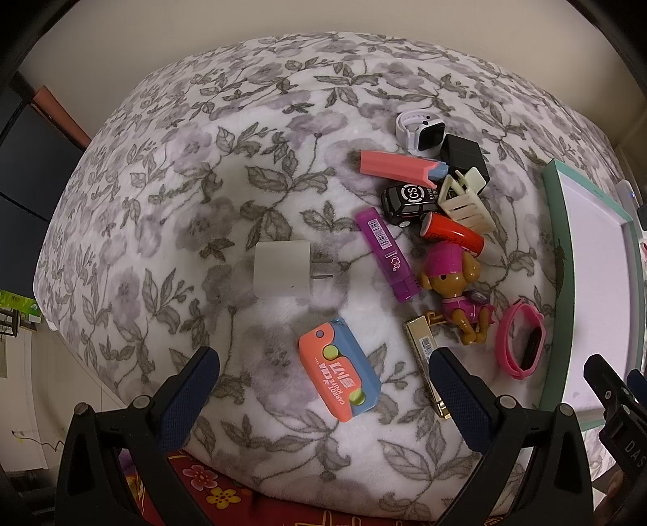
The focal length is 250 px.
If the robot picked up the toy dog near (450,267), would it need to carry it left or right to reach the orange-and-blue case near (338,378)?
left
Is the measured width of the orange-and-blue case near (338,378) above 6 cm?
nope
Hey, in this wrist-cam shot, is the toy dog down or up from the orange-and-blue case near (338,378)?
up
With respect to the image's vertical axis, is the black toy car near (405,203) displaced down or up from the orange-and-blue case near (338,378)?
up
